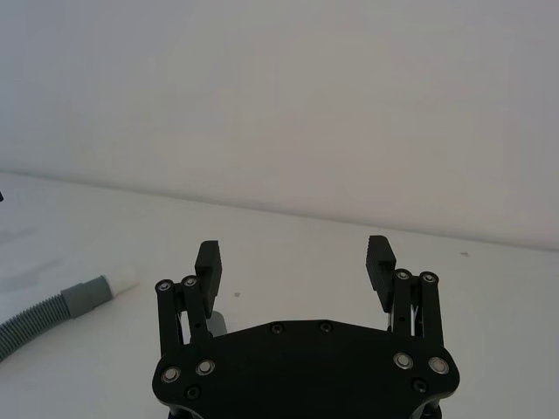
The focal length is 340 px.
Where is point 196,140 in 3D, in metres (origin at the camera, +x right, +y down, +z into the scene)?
(-0.112, -0.092, 0.452)

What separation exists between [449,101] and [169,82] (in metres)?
0.33

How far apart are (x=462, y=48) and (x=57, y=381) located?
18.18 inches

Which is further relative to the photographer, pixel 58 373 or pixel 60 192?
pixel 60 192

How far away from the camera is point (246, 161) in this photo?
0.45 m

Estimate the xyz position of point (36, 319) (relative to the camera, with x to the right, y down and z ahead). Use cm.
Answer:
(-20.5, 9.2, 28.4)

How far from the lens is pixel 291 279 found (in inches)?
14.44

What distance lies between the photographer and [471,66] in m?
0.34

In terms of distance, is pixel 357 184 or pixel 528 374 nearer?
pixel 528 374

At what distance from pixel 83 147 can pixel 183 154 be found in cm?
15.5

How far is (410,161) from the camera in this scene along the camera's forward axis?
407 millimetres

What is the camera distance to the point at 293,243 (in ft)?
1.38

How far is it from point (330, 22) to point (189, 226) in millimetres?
283

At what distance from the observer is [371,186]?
0.43 m

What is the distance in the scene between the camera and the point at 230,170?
0.47 meters

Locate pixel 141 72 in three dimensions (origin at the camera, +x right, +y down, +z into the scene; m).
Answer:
(-0.173, -0.170, 0.421)

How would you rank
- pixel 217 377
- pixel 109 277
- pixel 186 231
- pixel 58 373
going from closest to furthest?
pixel 217 377, pixel 58 373, pixel 109 277, pixel 186 231

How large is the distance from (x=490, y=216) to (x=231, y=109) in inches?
13.56

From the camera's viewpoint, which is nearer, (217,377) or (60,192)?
(217,377)

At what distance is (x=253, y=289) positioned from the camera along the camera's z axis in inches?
13.89

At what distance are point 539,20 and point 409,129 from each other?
0.473 feet

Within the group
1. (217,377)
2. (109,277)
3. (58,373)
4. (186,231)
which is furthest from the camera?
(186,231)

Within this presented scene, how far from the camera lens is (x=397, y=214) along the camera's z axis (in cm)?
44.5
